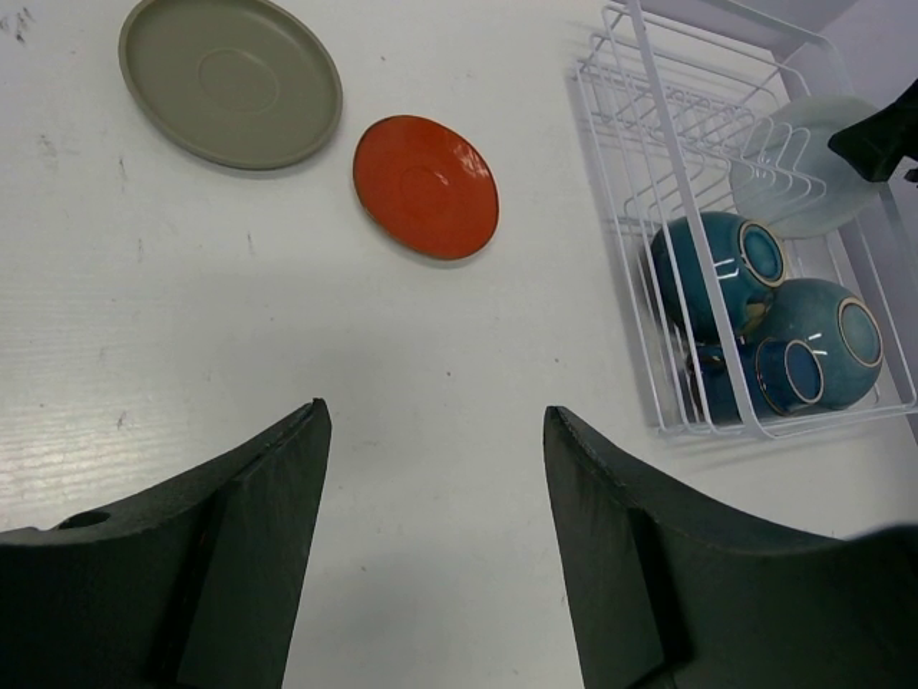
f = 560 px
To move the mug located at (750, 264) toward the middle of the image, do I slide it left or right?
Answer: left
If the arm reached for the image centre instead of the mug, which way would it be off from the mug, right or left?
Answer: left
